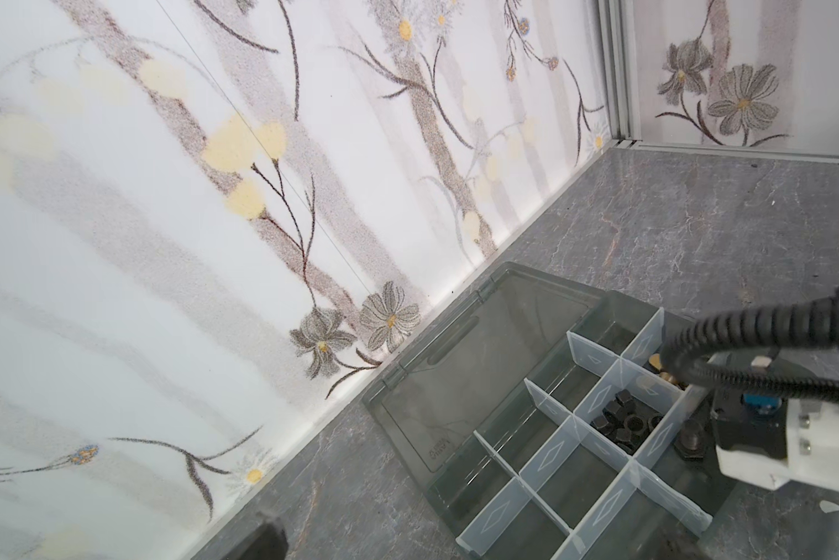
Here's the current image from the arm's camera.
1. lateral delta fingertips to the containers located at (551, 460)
right by 8.2 cm
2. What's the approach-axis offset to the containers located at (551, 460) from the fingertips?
approximately 19.8 cm
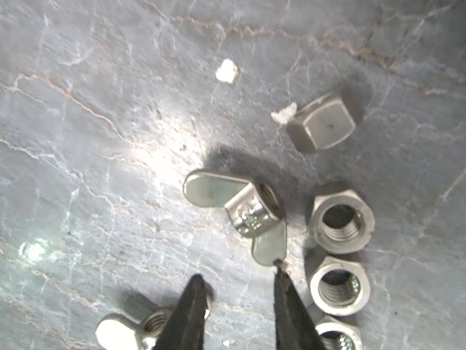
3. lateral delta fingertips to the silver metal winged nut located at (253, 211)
right by 0.8 cm
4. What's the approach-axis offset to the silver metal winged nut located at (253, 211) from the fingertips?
approximately 2.6 cm
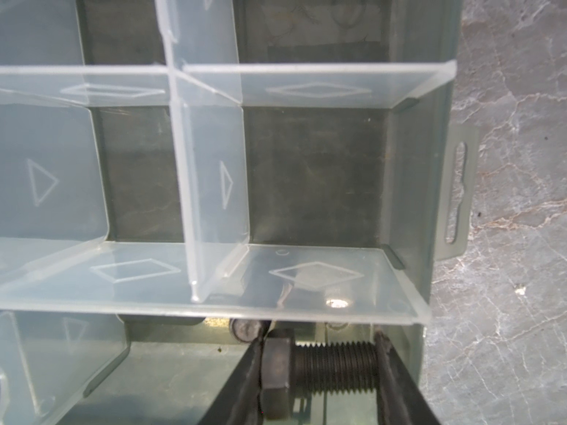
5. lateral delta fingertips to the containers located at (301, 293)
left by 0.5 cm
